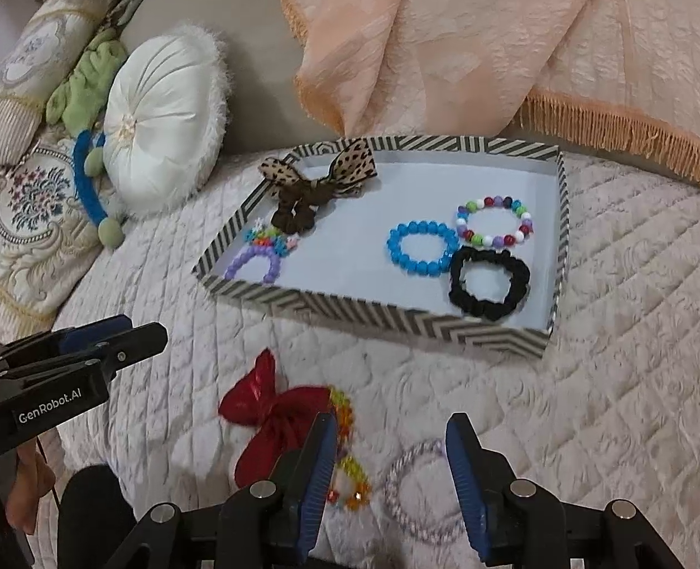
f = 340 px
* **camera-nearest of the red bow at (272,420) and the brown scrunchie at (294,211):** the red bow
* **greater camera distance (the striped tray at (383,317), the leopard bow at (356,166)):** the leopard bow
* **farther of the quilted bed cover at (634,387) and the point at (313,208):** the point at (313,208)
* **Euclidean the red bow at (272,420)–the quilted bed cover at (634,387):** 24.3 centimeters
